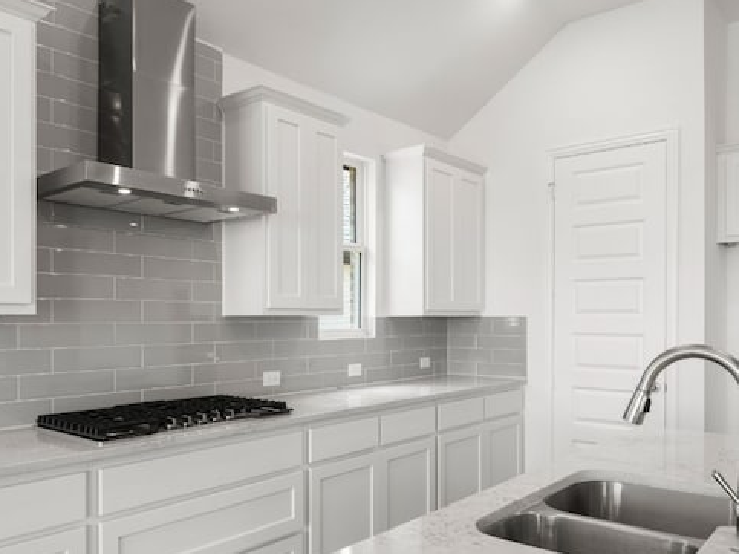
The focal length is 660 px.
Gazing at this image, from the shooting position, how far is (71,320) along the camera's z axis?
110 inches

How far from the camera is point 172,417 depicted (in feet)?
8.53

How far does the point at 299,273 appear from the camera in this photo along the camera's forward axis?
11.3ft

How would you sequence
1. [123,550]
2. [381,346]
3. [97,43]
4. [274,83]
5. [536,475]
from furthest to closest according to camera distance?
1. [381,346]
2. [274,83]
3. [97,43]
4. [123,550]
5. [536,475]

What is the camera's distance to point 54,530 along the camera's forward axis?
2.08 metres

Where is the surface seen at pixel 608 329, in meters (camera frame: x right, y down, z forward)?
(1.59, 0.35, 4.40)

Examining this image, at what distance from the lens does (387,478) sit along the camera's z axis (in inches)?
138

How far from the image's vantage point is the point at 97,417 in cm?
257

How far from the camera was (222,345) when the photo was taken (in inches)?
136

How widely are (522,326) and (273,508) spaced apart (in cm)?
260

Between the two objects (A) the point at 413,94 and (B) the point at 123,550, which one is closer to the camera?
(B) the point at 123,550

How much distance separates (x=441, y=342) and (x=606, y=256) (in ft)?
4.63

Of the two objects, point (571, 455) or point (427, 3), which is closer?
point (571, 455)

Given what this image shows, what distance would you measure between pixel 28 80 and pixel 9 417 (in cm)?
129

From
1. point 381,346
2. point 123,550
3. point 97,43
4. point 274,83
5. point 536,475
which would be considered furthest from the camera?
point 381,346

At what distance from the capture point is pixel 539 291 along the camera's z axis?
4746 millimetres

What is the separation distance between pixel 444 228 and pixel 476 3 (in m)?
1.43

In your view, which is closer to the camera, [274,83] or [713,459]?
[713,459]

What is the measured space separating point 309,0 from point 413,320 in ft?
7.62

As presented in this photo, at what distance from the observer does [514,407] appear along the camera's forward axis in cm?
469

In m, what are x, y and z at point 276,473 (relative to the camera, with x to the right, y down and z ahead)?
(-0.41, 0.86, 2.83)

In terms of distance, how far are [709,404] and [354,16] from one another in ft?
10.5

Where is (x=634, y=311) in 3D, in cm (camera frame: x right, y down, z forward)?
(172, 23, 429)
